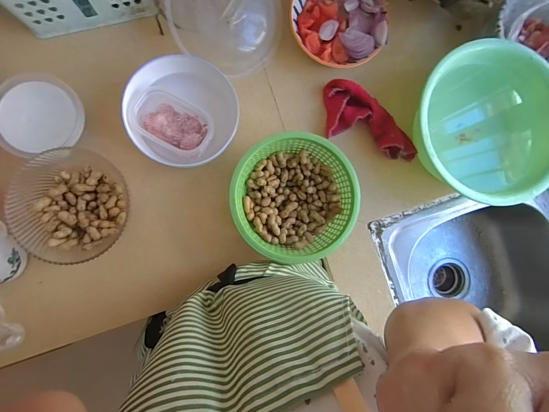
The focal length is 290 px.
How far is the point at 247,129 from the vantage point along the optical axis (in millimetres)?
526

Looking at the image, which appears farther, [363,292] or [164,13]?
[363,292]

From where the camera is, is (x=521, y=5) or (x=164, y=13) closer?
(x=164, y=13)

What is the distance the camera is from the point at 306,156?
47.9cm

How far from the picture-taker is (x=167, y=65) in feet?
1.417

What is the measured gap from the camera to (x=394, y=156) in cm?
53.1

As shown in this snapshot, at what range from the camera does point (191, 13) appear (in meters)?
0.452

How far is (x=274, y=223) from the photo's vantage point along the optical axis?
477mm

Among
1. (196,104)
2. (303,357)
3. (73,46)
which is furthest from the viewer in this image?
(73,46)

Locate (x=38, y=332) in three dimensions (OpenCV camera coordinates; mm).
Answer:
(-399, 214, 488)

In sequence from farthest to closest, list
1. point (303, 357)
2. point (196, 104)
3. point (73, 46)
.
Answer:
point (73, 46)
point (196, 104)
point (303, 357)

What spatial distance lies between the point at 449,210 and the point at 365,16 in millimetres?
395

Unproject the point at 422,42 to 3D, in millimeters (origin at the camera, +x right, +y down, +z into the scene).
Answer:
(307, -340, 599)

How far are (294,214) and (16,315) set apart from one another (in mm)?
486

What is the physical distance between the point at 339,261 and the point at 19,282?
54.3 cm

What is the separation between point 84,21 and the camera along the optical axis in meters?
0.481

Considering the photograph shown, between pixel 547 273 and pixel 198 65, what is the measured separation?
0.829 metres

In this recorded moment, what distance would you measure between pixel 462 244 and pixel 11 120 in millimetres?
955

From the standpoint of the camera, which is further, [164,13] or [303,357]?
[164,13]

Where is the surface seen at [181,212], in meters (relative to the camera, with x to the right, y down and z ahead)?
(-0.164, 0.011, 0.511)

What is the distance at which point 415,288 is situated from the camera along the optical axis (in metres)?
0.714

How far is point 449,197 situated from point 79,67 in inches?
28.65

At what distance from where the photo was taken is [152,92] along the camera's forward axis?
438 millimetres
